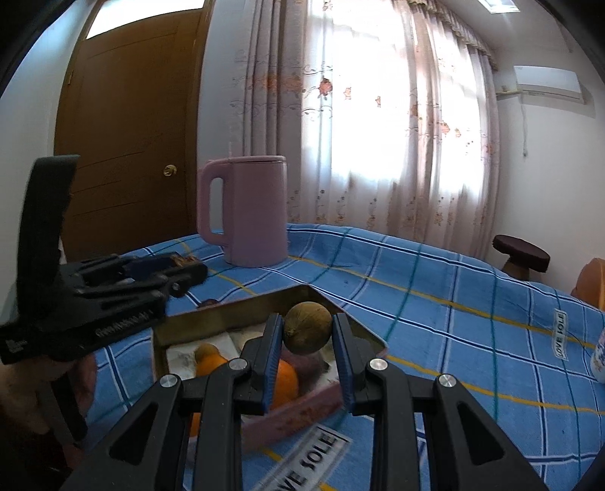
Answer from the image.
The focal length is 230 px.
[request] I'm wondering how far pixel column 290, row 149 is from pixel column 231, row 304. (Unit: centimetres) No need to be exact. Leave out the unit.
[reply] 91
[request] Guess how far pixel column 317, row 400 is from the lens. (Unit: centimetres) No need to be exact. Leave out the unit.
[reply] 15
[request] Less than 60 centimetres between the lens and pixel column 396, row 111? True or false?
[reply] false
